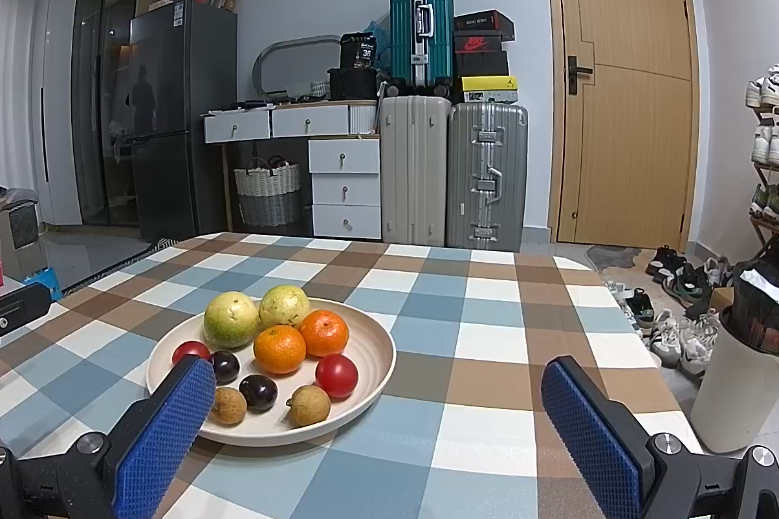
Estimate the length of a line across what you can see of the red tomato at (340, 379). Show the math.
Actual span ≈ 3.5 cm
Edges: (320, 359), (352, 390)
Apparent span = √((352 - 320)² + (390 - 359)²) = 45 px
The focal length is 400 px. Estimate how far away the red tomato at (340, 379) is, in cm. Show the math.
Distance = focal length · actual span / apparent span = 400 · 3.5 / 45 = 31.1 cm
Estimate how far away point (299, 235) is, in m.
2.48
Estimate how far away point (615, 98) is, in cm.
226.7
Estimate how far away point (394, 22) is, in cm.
188.9
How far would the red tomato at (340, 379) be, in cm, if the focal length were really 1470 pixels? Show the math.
Distance = focal length · actual span / apparent span = 1470 · 3.5 / 45 = 114.3 cm
